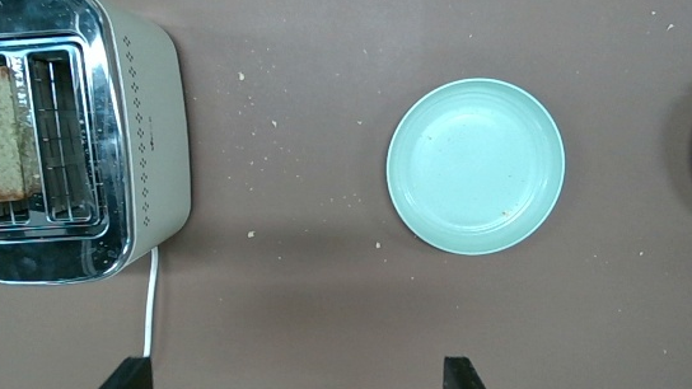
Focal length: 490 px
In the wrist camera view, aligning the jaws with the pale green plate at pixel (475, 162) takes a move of 17.5 centimeters to the right and 4.8 centimeters up.
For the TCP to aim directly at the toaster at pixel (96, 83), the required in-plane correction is 17.7 centimeters to the left and 11.9 centimeters up.
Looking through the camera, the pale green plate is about 56.5 centimeters away.
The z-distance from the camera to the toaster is 38.9 centimeters.
